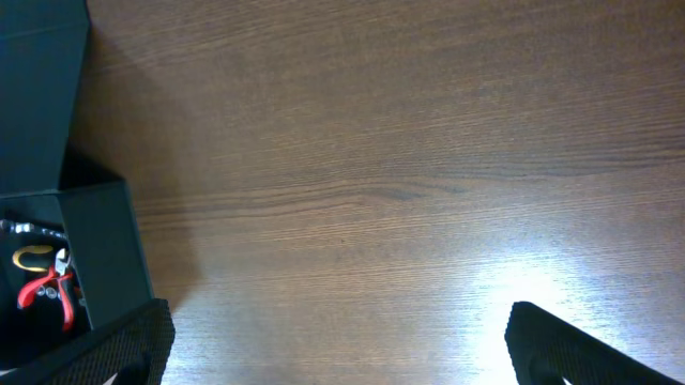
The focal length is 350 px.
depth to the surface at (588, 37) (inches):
11.6
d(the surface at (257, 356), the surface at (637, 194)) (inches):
16.7
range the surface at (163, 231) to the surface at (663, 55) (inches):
20.0
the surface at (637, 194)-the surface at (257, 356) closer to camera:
surface at (637, 194)
